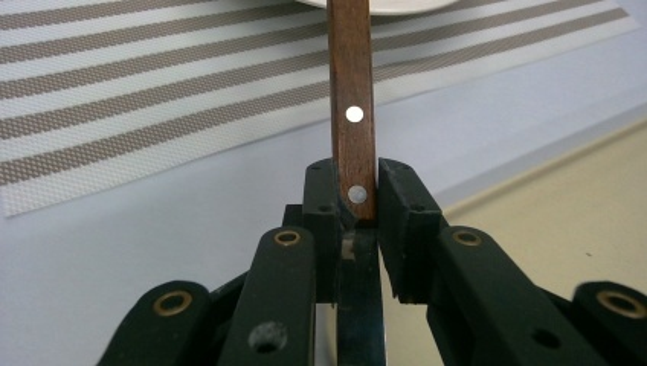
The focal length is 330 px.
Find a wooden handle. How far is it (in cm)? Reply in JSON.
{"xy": [348, 19], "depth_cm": 10.7}
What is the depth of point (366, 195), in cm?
10.1
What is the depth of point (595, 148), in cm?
20.0
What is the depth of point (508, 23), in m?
0.246
